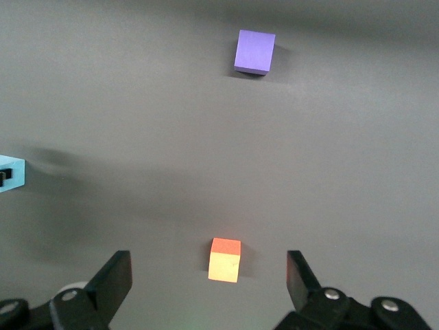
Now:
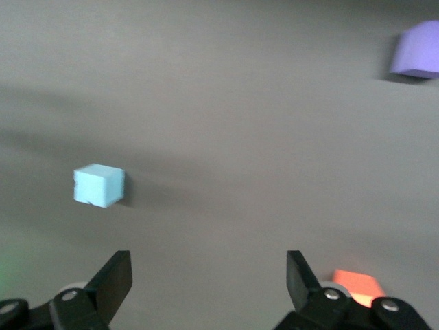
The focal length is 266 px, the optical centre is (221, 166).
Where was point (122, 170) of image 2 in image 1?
[23, 160]
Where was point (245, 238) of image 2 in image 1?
[136, 215]
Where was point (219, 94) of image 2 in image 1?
[102, 91]
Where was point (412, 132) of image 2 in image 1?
[257, 118]
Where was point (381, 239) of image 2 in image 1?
[245, 209]
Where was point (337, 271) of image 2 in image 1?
[215, 239]
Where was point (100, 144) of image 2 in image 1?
[3, 137]
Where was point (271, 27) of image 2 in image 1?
[139, 34]
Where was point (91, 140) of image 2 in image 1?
out of view
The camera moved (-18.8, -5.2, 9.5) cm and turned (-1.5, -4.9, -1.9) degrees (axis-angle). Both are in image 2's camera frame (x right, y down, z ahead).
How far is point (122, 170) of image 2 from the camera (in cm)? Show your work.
Match in image 1: (23, 160)
Lens distortion: small
With the camera's turn undone = (23, 160) rotated by (1.5, 4.9, 1.9) degrees = (56, 148)
Parallax in x = 56 - 122 = -66 px
Pixels from centre = 56 - 221 = -165 px
Depth = (focal length * move right - pixels from centre * move ahead) / parallax = (266 * (-18.8) - (-165) * 9.5) / (-66) = (-5000.8 - (-1567.5)) / (-66) = -3433.3 / (-66) = 52.0 cm
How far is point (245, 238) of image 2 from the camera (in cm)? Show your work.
Match in image 1: (136, 215)
Lens distortion: small
With the camera's turn undone = (136, 215) rotated by (1.5, 4.9, 1.9) degrees = (159, 204)
Parallax in x = 159 - 245 = -86 px
Pixels from centre = 159 - 221 = -62 px
Depth = (focal length * move right - pixels from centre * move ahead) / parallax = (266 * (-18.8) - (-62) * 9.5) / (-86) = (-5000.8 - (-589)) / (-86) = -4411.8 / (-86) = 51.3 cm
